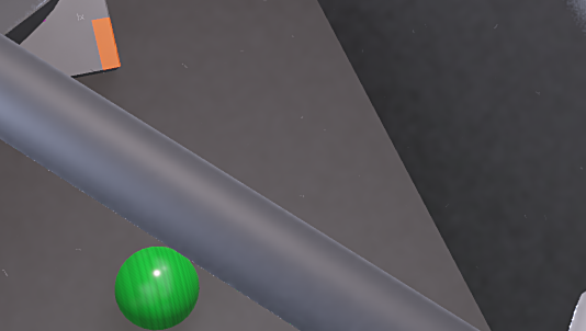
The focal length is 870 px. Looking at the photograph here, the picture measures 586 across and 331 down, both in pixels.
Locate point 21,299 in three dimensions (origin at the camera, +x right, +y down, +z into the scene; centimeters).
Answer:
(-13.4, 6.7, 43.4)

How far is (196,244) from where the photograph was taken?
22.2 cm

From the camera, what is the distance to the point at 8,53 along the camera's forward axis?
0.24 m

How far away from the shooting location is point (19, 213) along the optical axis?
46.8 centimetres

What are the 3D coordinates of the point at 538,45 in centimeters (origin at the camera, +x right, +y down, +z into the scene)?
(9.3, -4.5, 32.8)

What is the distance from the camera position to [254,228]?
22.0cm

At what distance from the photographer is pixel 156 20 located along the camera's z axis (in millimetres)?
571

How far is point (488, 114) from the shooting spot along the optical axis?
0.38 meters

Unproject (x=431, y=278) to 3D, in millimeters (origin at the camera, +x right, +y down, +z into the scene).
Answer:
(72, 59, 449)

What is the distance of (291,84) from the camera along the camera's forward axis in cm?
53.7

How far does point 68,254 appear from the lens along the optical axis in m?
0.45

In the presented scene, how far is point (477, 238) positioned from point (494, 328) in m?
0.05

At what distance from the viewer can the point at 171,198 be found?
0.22m
